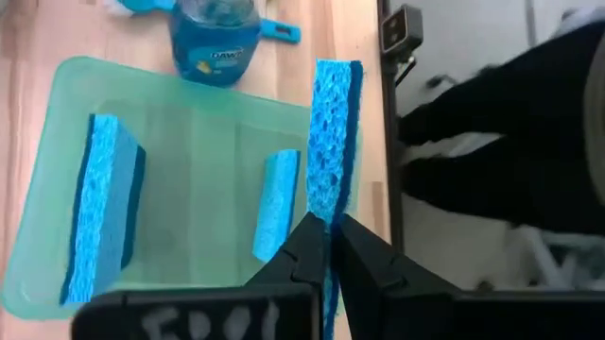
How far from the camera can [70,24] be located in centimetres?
27.8

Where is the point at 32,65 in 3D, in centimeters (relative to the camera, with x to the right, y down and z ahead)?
(-23.8, -9.4, 26.5)

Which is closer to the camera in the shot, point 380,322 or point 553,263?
point 380,322

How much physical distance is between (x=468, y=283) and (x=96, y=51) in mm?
1705

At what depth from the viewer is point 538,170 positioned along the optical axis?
2.143ft

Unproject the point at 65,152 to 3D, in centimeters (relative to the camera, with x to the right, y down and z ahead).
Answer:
(-21.2, -1.8, 26.8)

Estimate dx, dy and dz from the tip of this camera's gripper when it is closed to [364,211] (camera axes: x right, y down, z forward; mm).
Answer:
(62, 27, 262)

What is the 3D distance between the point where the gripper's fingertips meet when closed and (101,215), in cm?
13.2

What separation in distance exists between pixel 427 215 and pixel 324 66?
1462 mm

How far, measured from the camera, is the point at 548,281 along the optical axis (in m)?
1.458

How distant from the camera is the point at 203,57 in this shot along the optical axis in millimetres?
254

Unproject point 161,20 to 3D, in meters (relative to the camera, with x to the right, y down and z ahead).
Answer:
(-0.146, -0.155, 0.307)

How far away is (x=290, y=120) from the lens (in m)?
0.349

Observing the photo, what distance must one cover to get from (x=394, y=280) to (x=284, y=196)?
223 millimetres

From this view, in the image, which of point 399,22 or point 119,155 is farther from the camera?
point 399,22

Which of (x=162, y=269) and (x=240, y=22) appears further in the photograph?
(x=162, y=269)

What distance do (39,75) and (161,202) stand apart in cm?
15.2

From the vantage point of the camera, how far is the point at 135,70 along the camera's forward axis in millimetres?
295

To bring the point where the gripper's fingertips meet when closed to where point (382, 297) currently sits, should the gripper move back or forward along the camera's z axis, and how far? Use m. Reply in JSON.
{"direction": "back", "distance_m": 0.050}

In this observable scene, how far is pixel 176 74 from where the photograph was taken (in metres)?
0.309

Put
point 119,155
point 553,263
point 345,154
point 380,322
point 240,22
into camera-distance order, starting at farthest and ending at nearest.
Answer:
point 553,263 > point 240,22 > point 119,155 > point 345,154 > point 380,322

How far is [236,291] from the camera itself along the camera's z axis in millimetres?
36

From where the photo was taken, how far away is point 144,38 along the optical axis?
30.0 centimetres

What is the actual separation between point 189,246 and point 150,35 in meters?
0.213

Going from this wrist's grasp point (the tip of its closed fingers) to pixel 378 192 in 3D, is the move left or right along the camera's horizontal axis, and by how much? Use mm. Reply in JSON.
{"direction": "right", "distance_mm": 81}

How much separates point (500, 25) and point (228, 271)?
199.5cm

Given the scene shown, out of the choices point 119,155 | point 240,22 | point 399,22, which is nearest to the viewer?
point 119,155
